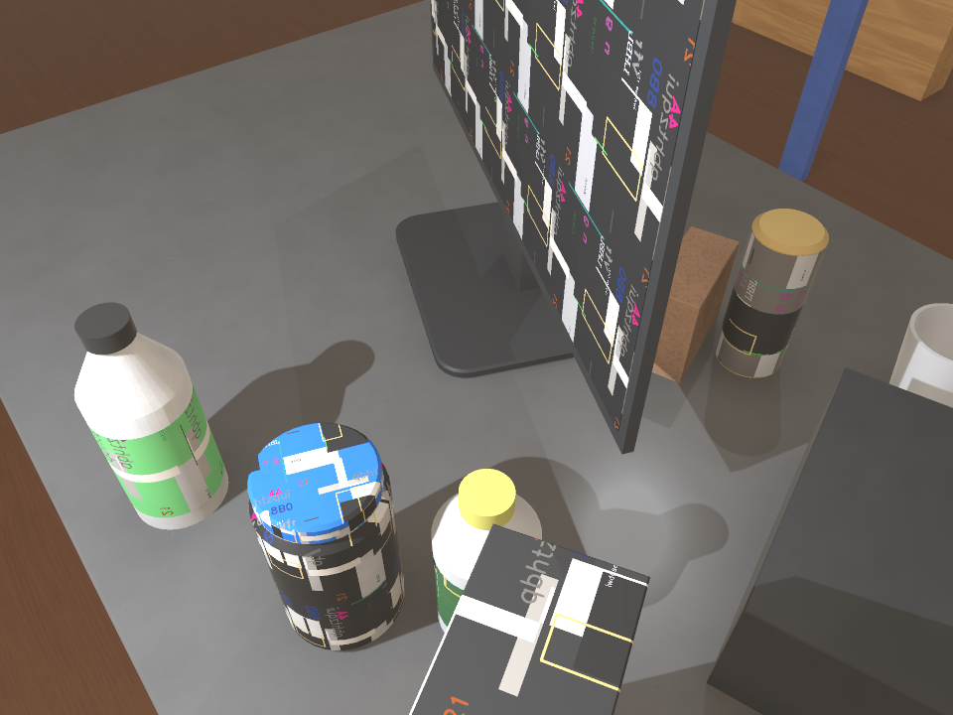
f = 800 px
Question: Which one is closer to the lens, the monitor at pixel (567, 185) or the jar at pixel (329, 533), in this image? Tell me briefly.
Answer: The jar, I think.

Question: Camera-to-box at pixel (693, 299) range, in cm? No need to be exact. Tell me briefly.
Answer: About 59 cm from the camera.

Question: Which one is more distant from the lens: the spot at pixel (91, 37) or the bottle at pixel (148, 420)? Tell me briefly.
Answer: That would be the spot at pixel (91, 37).

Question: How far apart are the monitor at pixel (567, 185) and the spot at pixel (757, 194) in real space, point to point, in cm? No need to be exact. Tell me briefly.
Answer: That's roughly 41 cm.

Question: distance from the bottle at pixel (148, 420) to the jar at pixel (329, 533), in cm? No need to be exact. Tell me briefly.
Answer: Approximately 15 cm.

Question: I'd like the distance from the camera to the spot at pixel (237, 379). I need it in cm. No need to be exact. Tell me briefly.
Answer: It's about 65 cm away.

